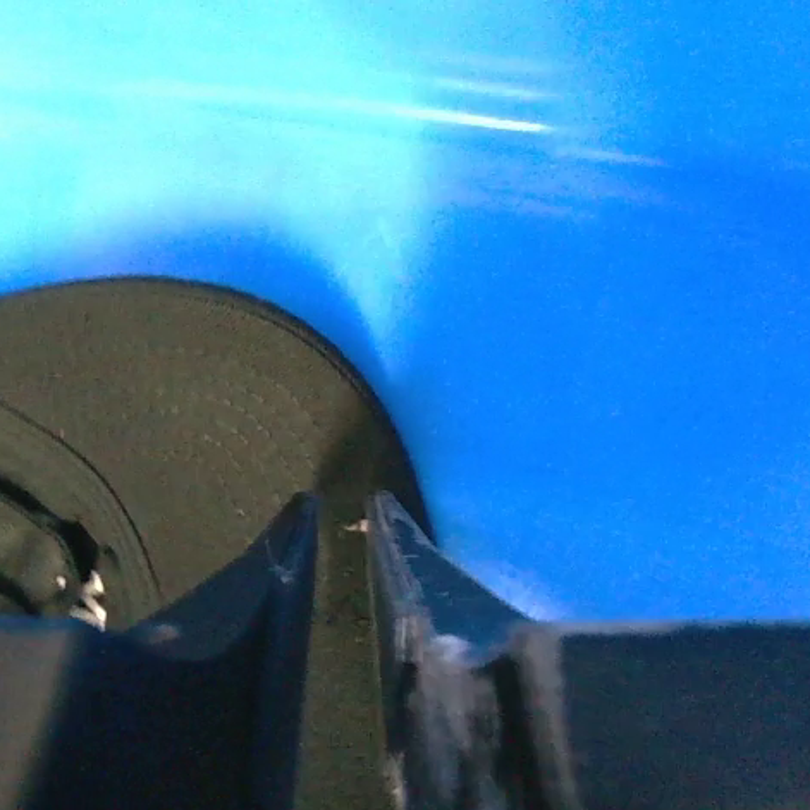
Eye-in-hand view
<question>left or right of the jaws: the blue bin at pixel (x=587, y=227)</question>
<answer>Easy: right.</answer>
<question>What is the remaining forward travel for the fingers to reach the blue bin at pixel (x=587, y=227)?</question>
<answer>Still 2.8cm.</answer>
